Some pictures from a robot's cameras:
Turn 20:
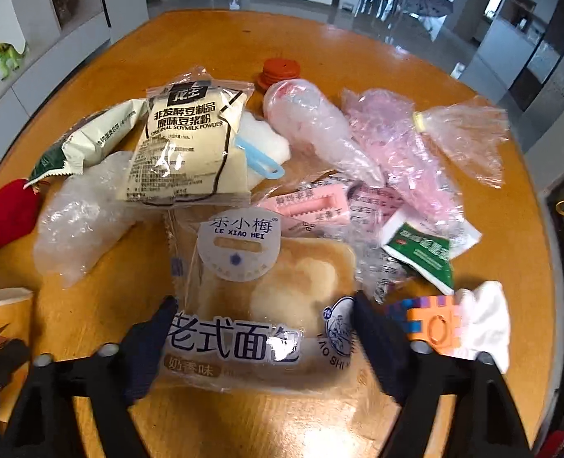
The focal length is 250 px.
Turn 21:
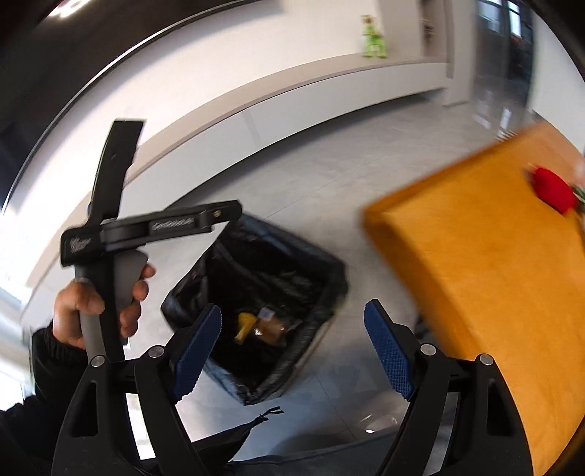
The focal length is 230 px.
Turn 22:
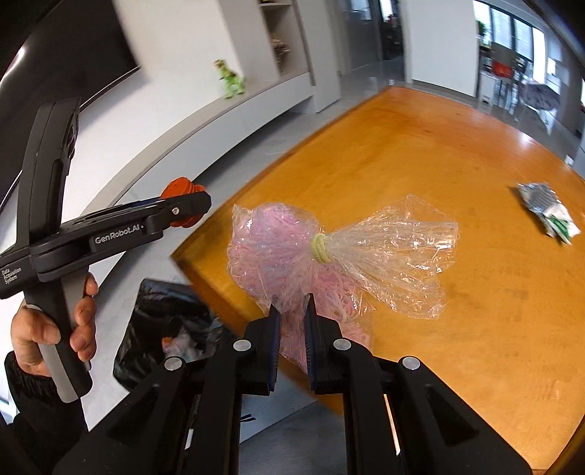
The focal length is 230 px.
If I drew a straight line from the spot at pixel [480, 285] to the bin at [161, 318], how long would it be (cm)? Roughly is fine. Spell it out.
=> Seventy-one centimetres
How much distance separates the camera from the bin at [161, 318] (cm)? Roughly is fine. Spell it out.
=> Fifty-five centimetres
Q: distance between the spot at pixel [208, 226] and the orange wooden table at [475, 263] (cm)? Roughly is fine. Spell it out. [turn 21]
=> Twenty-two centimetres
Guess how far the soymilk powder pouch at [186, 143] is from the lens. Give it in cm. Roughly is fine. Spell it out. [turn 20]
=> Eleven centimetres
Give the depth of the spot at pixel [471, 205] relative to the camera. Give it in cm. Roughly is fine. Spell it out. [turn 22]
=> Twenty-one centimetres
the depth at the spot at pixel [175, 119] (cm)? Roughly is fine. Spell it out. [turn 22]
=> Eighty-nine centimetres
